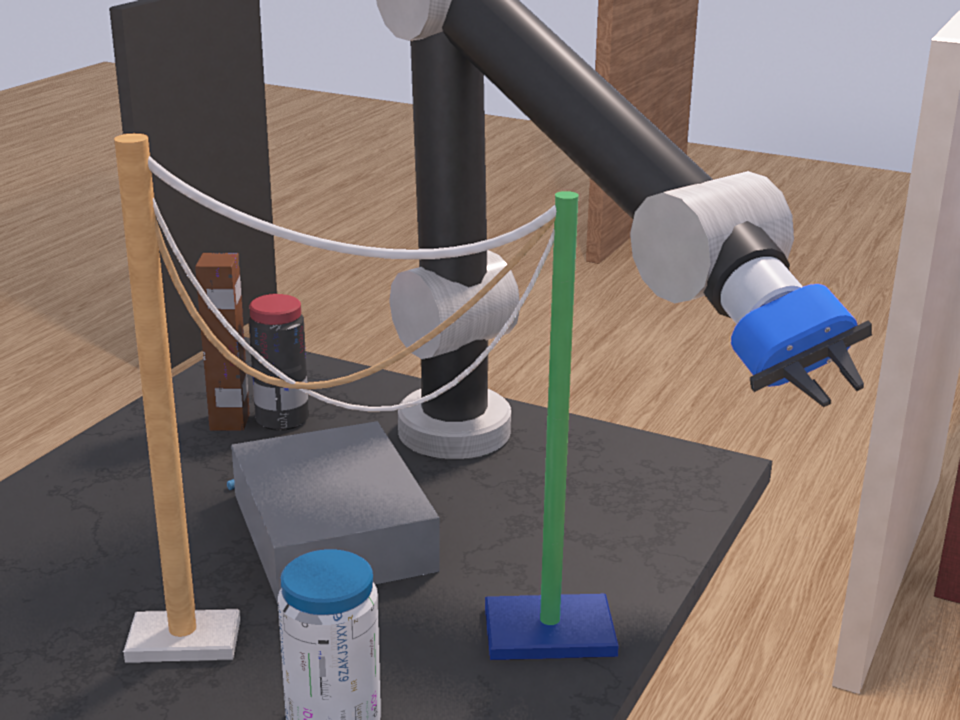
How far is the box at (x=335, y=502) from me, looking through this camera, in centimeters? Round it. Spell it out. One hundred twenty-five centimetres.
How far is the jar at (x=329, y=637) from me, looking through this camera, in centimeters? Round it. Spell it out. Ninety-eight centimetres.
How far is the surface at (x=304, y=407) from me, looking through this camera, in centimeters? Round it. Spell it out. One hundred fifty-one centimetres.
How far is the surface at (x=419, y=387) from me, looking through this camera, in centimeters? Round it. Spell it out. One hundred sixty-one centimetres.
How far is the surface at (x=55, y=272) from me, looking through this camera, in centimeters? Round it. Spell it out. Four hundred thirty-four centimetres.
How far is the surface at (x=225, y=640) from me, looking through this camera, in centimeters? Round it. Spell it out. One hundred thirteen centimetres.
